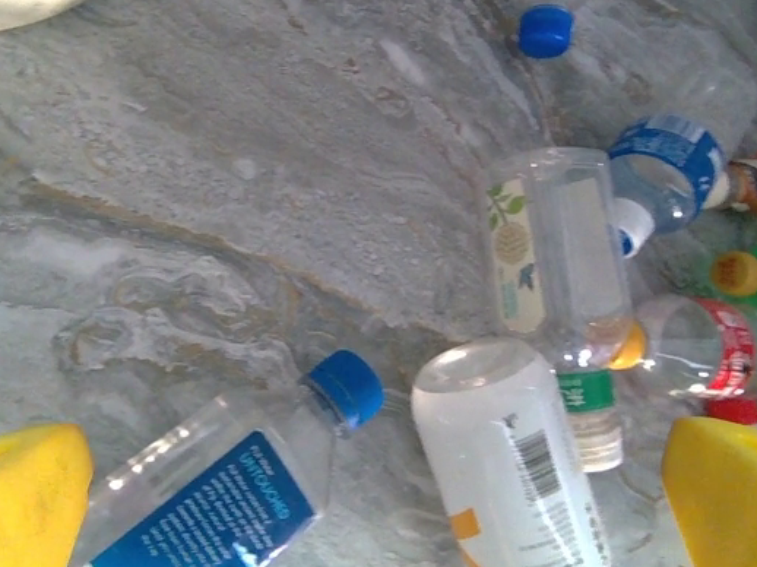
Input: In normalised coordinates running from -1 at the left edge to +1 at the right edge, is the blue-label bottle located at (205, 501)'s horizontal coordinate positive or negative?
A) negative B) positive
Output: A)
Input: Is a right pan the correct fix for the white bottle located at (519, 472) being off-centre?
A) no B) yes
Output: B)
Input: When listing objects in order starting from the image's right edge, does the blue-label bottle located at (205, 501) come before or after the gripper?
A) after B) before
Output: A)
Input: Which way should the gripper drift, right or left, to steer clear of the white bottle located at (519, 472)?
A) left B) right
Output: A)
